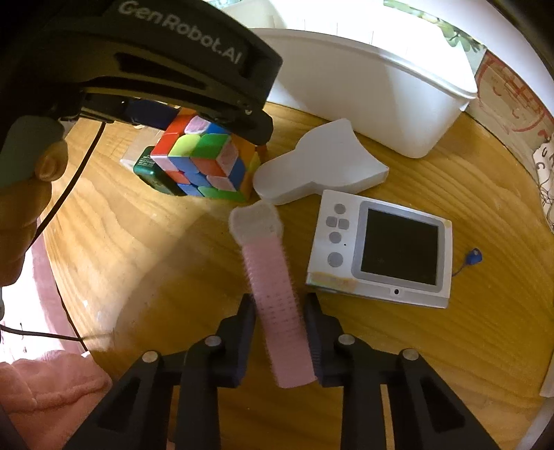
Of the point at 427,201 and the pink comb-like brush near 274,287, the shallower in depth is the pink comb-like brush near 274,287.
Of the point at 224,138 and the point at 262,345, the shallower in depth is the point at 224,138.
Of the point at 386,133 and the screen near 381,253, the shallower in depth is the screen near 381,253.
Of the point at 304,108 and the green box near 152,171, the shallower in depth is the green box near 152,171.
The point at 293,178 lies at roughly 0.132 meters from the camera.
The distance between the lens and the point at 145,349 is 0.132 meters.
